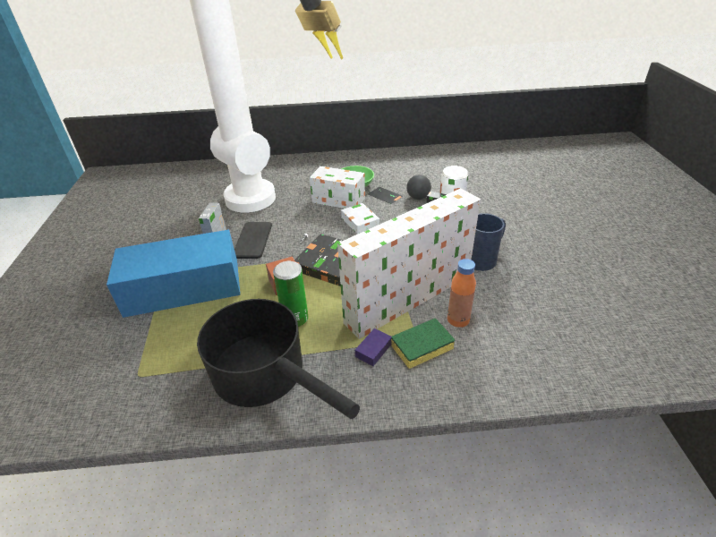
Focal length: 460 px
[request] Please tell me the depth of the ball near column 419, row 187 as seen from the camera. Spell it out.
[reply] One hundred twenty-four centimetres.
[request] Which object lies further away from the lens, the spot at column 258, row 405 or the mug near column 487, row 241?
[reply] The mug near column 487, row 241.
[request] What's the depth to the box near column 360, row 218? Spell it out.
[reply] One hundred eighteen centimetres.
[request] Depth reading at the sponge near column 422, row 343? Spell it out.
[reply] Eighty-five centimetres.
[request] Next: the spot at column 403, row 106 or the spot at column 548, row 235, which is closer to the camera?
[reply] The spot at column 548, row 235.
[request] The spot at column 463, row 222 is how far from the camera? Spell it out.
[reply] Ninety-one centimetres.
